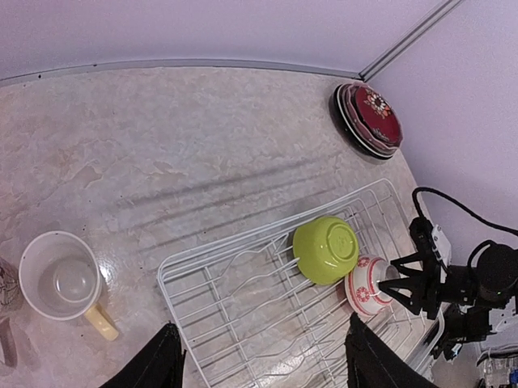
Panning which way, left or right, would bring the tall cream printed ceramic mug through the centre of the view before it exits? Left
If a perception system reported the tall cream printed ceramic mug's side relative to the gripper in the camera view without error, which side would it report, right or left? Left
